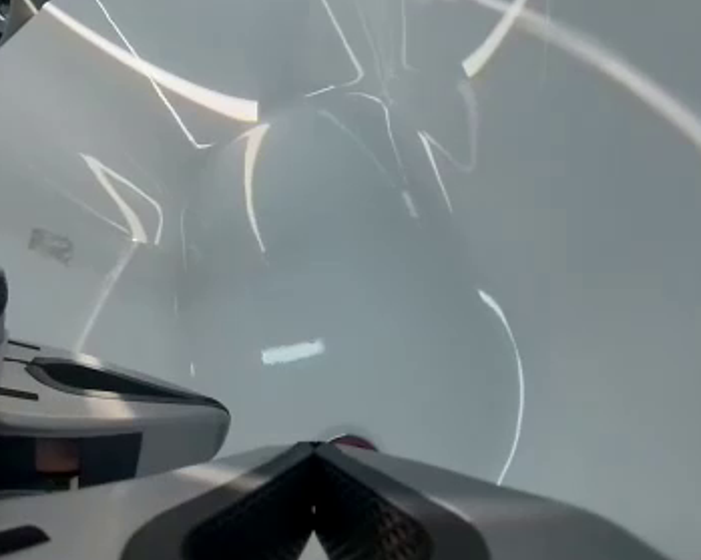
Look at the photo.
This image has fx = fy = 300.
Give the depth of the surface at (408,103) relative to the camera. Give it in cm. 41.7 centimetres
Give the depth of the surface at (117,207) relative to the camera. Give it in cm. 38.8 centimetres
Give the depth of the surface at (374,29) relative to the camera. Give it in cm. 43.2 centimetres
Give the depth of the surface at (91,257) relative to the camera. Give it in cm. 31.2 centimetres
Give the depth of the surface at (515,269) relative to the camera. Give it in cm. 26.2 centimetres
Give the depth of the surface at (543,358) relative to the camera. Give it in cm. 22.0 centimetres
